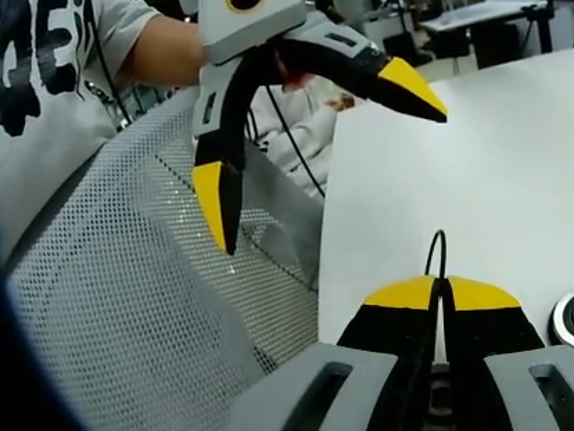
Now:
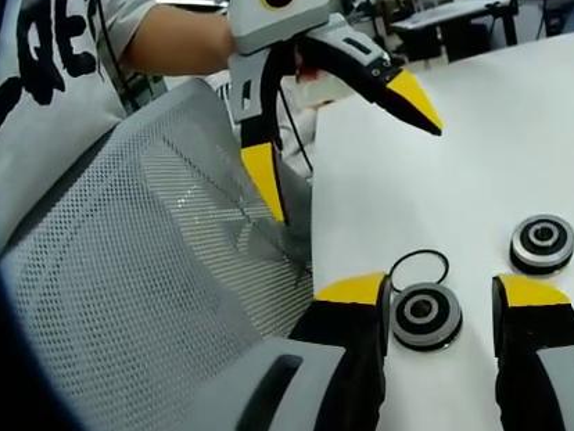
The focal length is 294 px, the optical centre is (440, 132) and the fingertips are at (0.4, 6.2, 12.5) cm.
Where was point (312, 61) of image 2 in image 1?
[295, 67]
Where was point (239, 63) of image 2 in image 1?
[211, 73]
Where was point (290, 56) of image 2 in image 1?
[272, 63]
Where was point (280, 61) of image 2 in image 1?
[255, 70]
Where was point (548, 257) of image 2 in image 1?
out of view
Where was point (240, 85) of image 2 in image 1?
[206, 97]
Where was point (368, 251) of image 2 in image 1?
[375, 271]
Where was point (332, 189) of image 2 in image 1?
[343, 202]
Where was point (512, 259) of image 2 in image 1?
[551, 339]
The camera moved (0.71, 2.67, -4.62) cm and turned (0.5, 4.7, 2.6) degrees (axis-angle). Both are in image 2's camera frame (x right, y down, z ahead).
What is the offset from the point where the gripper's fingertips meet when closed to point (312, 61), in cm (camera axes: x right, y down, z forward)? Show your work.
In image 1: (295, 67)
Lens distortion: too large to triangulate
Depth: about 21.4 cm
Right of the camera: about -10.2 cm
Down from the camera: about -5.6 cm
Offset = (right, down, depth) - fingertips = (-10.2, -5.6, 21.4) - (0.4, 6.2, 12.5) = (-10.6, -11.8, 8.9) cm
Between the fingers? no
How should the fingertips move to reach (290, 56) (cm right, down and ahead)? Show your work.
In image 1: (272, 63)
Lens distortion: too large to triangulate
Depth: about 21.4 cm
Right of the camera: about -12.4 cm
Down from the camera: about -6.3 cm
Offset = (right, down, depth) - fingertips = (-12.4, -6.3, 21.4) - (0.4, 6.2, 12.5) = (-12.8, -12.5, 8.9) cm
Between the fingers? no
